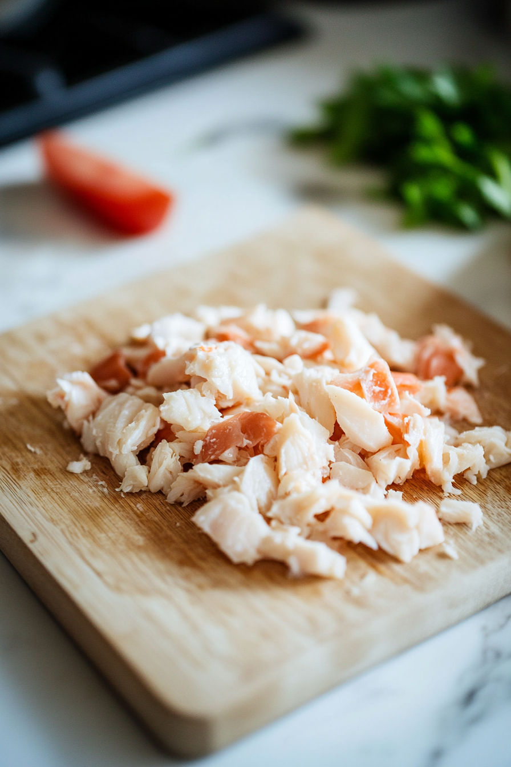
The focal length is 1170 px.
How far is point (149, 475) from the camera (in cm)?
36.4
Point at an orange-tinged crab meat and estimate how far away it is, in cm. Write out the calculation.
Position in the image: (238, 434)
Edges: (201, 449), (275, 420)
Apparent span = √((275 − 201)² + (449 − 420)²) = 79 px
True span ≈ 2.5 cm
Depth = focal length × true span / apparent span = 1170 × 2.5 / 79 = 37.0 cm
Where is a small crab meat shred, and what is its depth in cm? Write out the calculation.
Position in the image: (77, 397)
Edges: (71, 372), (80, 434)
Apparent span = √((80 − 71)² + (434 − 372)²) = 63 px
True span ≈ 2.0 cm
Depth = focal length × true span / apparent span = 1170 × 2.0 / 63 = 37.1 cm
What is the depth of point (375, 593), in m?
0.33
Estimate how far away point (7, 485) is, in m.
0.36
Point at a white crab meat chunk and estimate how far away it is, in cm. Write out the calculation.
Position in the image: (122, 434)
Edges: (120, 394), (127, 488)
Apparent span = √((127 − 120)² + (488 − 394)²) = 94 px
True span ≈ 3.0 cm
Depth = focal length × true span / apparent span = 1170 × 3.0 / 94 = 37.3 cm
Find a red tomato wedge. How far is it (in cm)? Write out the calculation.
Position in the image: (104, 185)
Edges: (38, 141), (161, 221)
Apparent span = √((161 − 38)² + (221 − 141)²) = 147 px
True span ≈ 6.4 cm
Depth = focal length × true span / apparent span = 1170 × 6.4 / 147 = 50.9 cm
